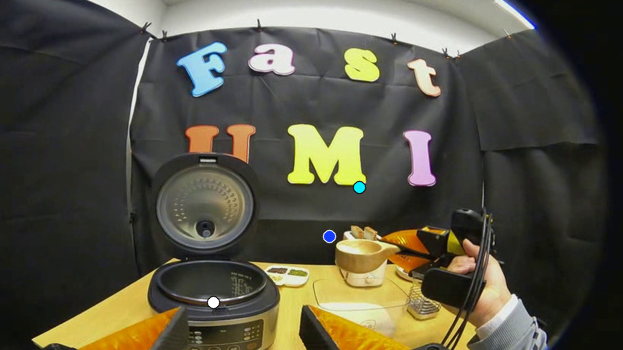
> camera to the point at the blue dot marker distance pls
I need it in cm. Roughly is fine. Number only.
98
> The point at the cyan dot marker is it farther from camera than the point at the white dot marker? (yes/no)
yes
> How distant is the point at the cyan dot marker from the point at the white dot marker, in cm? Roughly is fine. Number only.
84
